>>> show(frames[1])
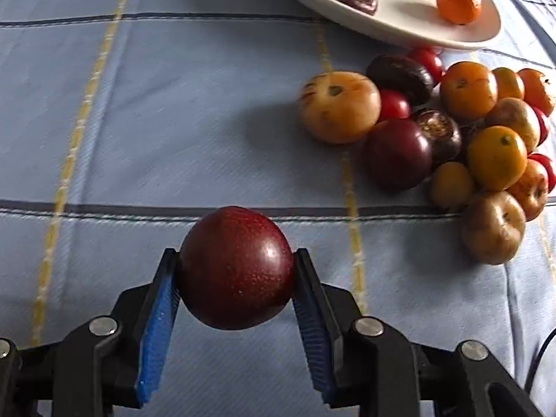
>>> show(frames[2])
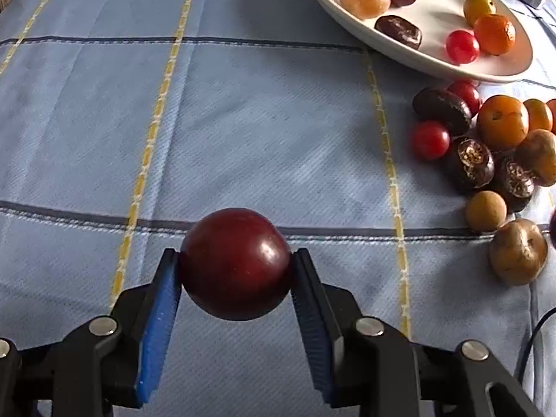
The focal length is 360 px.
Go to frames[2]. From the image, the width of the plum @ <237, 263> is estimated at 1.4 in.
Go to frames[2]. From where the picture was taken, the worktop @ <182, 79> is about 10.2 in away.
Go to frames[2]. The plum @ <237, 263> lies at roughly 4.2 in from the camera.
